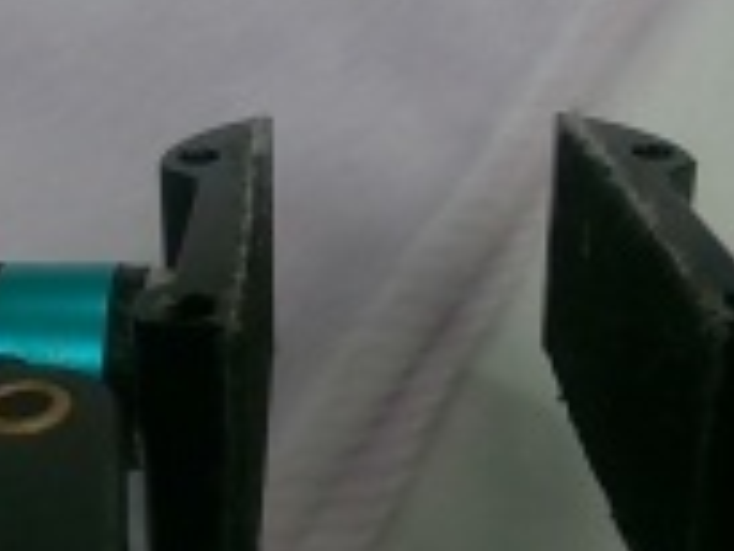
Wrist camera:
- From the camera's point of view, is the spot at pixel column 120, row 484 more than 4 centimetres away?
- yes
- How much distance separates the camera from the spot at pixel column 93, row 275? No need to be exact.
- 8 centimetres
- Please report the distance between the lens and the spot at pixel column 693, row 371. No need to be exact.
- 7 centimetres
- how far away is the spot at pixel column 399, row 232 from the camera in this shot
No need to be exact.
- 13 centimetres
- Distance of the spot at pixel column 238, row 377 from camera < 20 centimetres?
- yes
